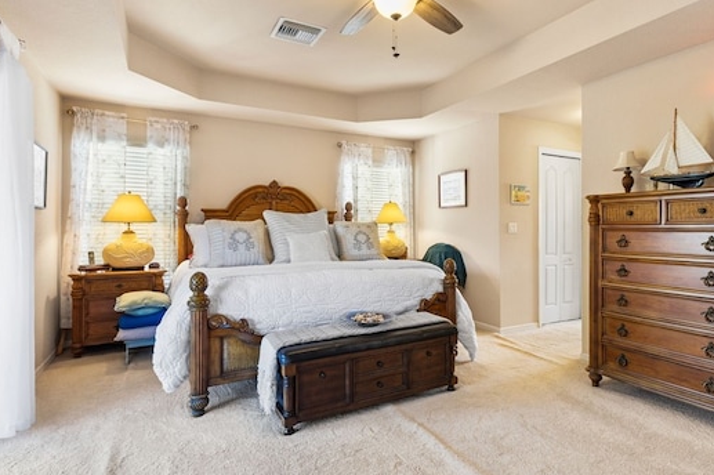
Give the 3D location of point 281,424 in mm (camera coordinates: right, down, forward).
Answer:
(-434, 1091, 2559)

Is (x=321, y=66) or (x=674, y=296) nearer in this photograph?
(x=674, y=296)

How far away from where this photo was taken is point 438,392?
9.85 ft

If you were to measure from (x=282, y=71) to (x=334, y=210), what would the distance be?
6.03 feet

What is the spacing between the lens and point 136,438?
8.18ft

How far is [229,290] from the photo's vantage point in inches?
114

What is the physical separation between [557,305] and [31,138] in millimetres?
5162

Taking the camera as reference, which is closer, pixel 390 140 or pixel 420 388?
pixel 420 388

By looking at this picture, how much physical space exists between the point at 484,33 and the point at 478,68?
61cm

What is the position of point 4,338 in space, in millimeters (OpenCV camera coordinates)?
(-1848, 533, 2423)

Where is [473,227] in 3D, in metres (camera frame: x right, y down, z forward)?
(1.41, -0.13, 5.03)

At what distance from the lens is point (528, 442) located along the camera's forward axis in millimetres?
2283

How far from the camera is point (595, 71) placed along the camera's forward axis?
3.25m

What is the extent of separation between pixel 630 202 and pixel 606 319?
0.86m

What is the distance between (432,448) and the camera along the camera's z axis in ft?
7.42

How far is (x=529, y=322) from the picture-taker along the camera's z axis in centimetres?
483

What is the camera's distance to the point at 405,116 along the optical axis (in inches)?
193

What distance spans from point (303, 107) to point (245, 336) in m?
2.86

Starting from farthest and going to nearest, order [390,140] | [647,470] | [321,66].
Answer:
[390,140] > [321,66] > [647,470]

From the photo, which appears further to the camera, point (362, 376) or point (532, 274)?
point (532, 274)

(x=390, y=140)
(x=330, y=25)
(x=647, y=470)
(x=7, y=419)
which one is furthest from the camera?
(x=390, y=140)

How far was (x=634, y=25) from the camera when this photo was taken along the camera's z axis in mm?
2542

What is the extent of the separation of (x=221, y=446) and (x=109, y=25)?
2.64 m
